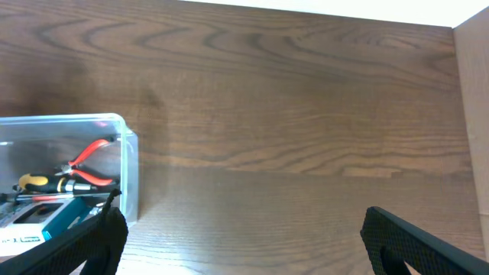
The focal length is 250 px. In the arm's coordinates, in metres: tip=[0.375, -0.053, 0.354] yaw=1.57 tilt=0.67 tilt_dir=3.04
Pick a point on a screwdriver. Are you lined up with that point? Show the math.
Screwdriver: pixel (46, 183)
Where the gripper would land if it went straight down: (226, 203)
Error right in the picture ≈ -0.293 m
Error up in the picture ≈ 0.027 m
Picture right, in the arm's axes = (cos(yaw), sin(yaw)) = (cos(1.57), sin(1.57)) = (0.001, 1.000)
Picture up, in the arm's axes = (-sin(yaw), cos(yaw)) = (-1.000, 0.001)
Move = error right · picture right + error up · picture up = -0.293 · (0.001, 1.000) + 0.027 · (-1.000, 0.001) = (-0.027, -0.293) m
Goal = tip + move = (0.375, -0.053) + (-0.027, -0.293) = (0.348, -0.346) m
Distance to move = √((-0.027)² + (-0.293)²) = 0.294 m
Lined up (within 0.02 m)? 0.294 ≥ 0.02, so no
